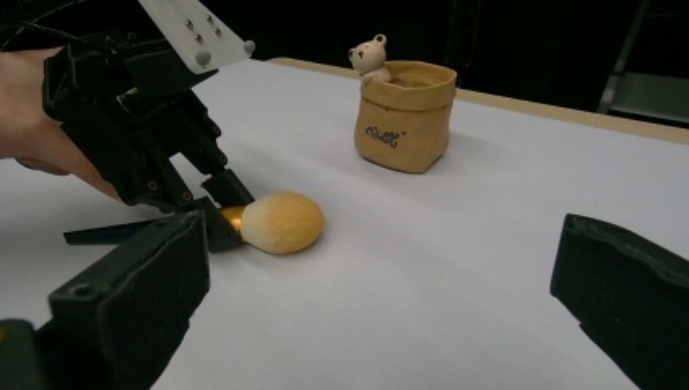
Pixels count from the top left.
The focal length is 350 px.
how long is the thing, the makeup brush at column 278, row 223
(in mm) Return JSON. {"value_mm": 54}
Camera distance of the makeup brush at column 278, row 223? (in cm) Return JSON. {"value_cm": 22.3}
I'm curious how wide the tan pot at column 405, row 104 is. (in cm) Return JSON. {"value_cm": 7.4}
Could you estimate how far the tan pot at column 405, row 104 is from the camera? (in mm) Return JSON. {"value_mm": 272}
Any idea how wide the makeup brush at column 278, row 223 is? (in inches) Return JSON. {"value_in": 1.5}
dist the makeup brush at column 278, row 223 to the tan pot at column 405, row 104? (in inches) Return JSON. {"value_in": 5.3}
